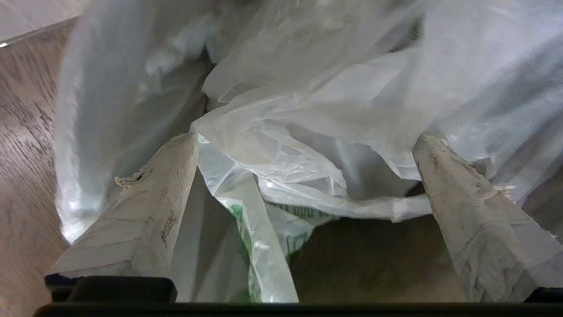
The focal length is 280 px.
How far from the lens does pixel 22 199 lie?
17.32 inches

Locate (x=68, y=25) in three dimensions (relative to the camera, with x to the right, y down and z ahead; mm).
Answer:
(-261, -165, 342)

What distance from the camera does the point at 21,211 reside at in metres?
0.448

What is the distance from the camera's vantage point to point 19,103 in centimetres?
38.0

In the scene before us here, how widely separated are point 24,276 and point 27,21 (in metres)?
0.437

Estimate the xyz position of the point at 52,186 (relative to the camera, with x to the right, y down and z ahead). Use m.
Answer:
(-0.353, 0.040, 0.431)

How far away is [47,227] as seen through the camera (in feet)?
1.515

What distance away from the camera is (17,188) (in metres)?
0.431

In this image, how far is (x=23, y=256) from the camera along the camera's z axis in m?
0.485

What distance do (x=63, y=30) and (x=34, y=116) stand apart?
128 mm

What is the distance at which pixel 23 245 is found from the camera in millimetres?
477

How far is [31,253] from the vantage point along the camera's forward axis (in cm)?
48.4

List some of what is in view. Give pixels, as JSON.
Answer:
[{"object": "bag", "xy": [281, 167]}]

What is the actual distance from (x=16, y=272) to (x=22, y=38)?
41.0 cm

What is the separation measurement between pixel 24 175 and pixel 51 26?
0.227 metres
